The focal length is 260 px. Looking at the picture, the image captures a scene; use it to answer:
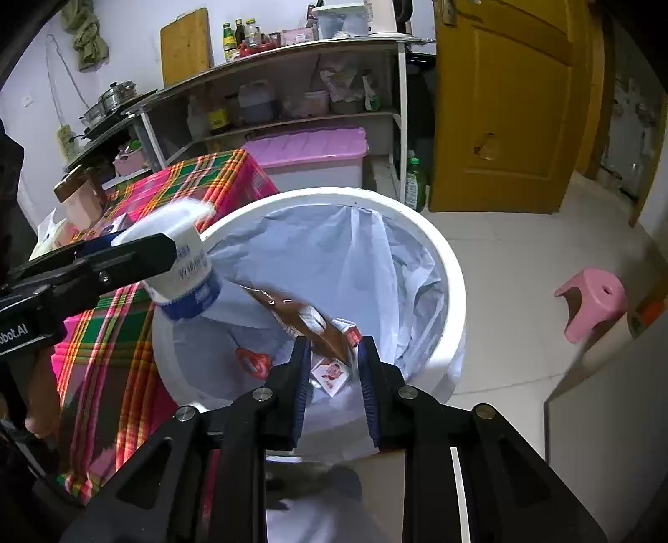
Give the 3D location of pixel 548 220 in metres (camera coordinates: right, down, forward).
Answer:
(1.122, -0.313, 0.954)

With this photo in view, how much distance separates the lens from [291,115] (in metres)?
0.959

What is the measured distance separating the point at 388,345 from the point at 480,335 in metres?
0.543

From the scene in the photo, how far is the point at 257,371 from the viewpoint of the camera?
0.836ft

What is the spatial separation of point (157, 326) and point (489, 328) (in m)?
0.800

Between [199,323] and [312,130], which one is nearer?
[199,323]

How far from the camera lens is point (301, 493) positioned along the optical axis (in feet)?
1.424

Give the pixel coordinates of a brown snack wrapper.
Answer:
(309,322)

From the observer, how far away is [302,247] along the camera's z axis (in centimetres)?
28.3

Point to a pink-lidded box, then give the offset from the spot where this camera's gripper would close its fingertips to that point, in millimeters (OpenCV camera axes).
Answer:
(313,159), offset (-64, -443, 662)

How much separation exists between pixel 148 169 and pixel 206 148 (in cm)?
43.0

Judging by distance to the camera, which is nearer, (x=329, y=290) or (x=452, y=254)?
(x=452, y=254)

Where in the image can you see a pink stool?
(593, 301)

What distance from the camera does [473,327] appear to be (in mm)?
679

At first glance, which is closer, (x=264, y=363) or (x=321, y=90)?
(x=264, y=363)

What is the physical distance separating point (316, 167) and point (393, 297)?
27.52 inches

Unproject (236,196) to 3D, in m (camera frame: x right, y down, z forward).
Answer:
(-0.144, -0.129, 0.356)

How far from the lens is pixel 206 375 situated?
0.185 meters

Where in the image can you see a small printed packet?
(332, 374)

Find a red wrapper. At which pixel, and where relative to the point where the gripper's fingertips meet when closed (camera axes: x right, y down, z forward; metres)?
[252,361], offset (-0.087, 0.051, 0.130)

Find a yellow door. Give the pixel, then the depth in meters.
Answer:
[509,105], 0.619 meters

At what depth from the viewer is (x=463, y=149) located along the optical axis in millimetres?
794

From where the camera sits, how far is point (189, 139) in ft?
3.357
